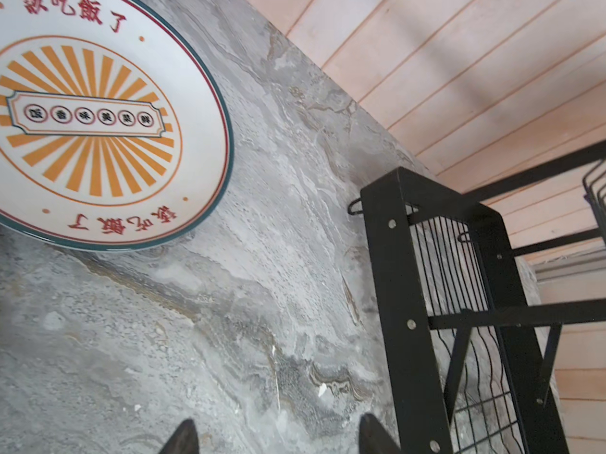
To bring the black bar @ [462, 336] within the gripper's grasp, should the gripper travel toward the camera image's right side?
yes
In normalised coordinates running from -1 at the left edge to +1 at the right edge, is the black bar's horizontal coordinate negative or positive?
positive
Which half of a mirrored copy of this photo contains the orange-sunburst white plate @ [55, 102], right or left?
right
